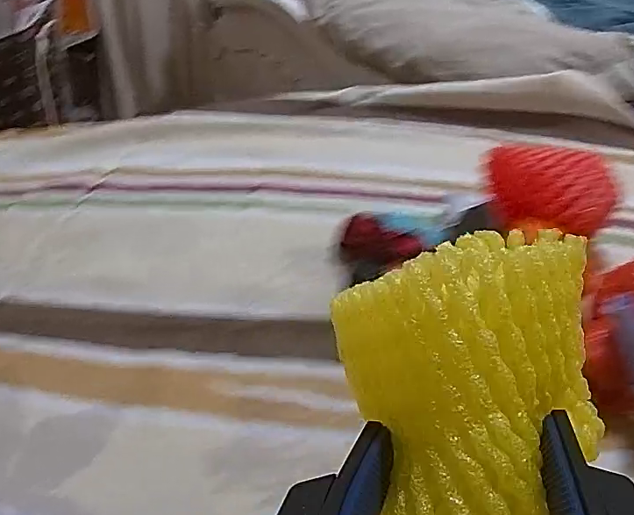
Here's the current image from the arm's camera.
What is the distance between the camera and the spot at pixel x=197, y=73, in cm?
183.0

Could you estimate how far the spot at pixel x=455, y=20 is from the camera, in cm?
60.2

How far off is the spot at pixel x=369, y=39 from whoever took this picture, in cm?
65.7

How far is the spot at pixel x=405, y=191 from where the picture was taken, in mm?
351

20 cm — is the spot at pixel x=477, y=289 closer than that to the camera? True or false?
True.

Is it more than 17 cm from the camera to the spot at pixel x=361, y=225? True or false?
True.

